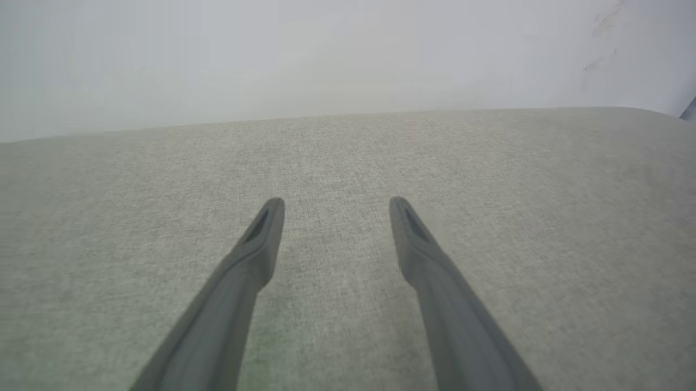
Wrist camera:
distance camera the pale wall near <325, 55>
Report lengths in centimeters.
Answer: 45.1cm
Find the distance between pixel <402, 283> and the camera. Report lengths in centimeters.
Answer: 12.7cm
Roughly how far is the pale wall near <325, 55> from pixel <323, 199> in the actual scene? Report lengths in centimeters.
Answer: 35.9cm
